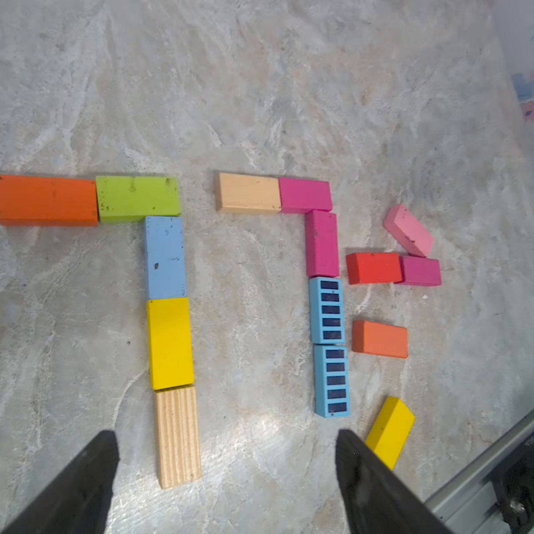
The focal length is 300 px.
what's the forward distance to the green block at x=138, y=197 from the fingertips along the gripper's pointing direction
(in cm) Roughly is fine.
Counting only the direction the gripper points, the green block at x=138, y=197 is ahead of the jaw tips by 16 cm.
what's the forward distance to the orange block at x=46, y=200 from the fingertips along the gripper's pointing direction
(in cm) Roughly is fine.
Counting only the direction the gripper points, the orange block at x=46, y=200 is ahead of the jaw tips by 14 cm.
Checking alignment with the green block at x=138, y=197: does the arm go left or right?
Horizontally, the green block at x=138, y=197 is offset from the gripper to the left.
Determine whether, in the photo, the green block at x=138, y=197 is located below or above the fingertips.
In the photo, the green block at x=138, y=197 is above the fingertips.
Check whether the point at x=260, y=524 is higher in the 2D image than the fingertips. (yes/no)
No.
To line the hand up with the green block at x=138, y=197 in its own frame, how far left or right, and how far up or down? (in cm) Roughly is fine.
The in-plane displacement from the gripper axis to the green block at x=138, y=197 amounts to 7 cm left and 3 cm up.
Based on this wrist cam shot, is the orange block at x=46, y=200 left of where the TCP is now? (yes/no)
Yes
